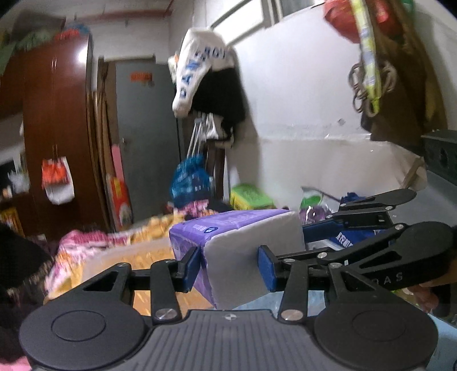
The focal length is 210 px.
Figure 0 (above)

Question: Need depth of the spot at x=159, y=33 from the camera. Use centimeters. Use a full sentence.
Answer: As far as I can tell, the spot at x=159, y=33 is 216.5cm from the camera.

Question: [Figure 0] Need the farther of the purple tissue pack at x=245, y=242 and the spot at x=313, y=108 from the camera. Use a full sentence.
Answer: In terms of distance to the camera, between the purple tissue pack at x=245, y=242 and the spot at x=313, y=108 the larger belongs to the spot at x=313, y=108.

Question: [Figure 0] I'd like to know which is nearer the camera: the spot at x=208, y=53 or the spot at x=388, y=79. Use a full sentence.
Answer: Depth-wise, of the spot at x=208, y=53 and the spot at x=388, y=79, the nearer is the spot at x=388, y=79.

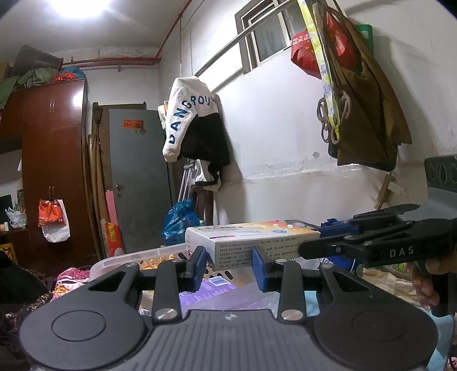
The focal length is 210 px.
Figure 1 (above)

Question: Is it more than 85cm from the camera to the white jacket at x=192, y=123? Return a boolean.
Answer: True

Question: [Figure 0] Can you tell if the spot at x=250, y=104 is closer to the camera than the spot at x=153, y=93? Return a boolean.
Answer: True

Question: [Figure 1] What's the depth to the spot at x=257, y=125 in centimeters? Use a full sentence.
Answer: Looking through the camera, the spot at x=257, y=125 is about 119.9cm away.

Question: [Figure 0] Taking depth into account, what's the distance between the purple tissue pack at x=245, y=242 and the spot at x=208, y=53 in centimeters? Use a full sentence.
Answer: A string stretched from the purple tissue pack at x=245, y=242 to the spot at x=208, y=53 would measure 133.4cm.

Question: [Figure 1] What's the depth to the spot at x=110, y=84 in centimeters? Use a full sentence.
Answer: The image puts the spot at x=110, y=84 at a depth of 237.5cm.

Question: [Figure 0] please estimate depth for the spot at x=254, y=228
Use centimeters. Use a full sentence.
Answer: The camera sees the spot at x=254, y=228 at a depth of 15.1cm.

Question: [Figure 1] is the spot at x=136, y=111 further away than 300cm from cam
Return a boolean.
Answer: False

